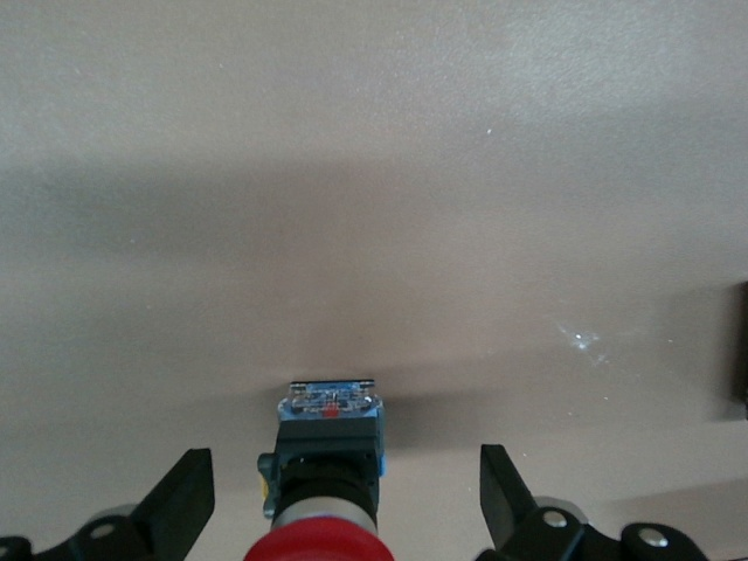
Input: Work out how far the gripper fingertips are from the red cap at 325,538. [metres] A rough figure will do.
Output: 0.06 m.
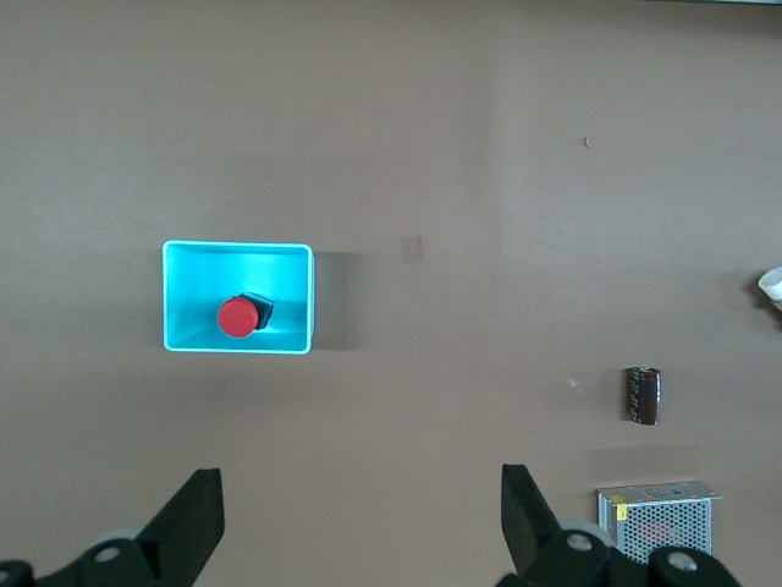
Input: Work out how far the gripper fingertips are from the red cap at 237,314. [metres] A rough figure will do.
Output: 0.32 m.
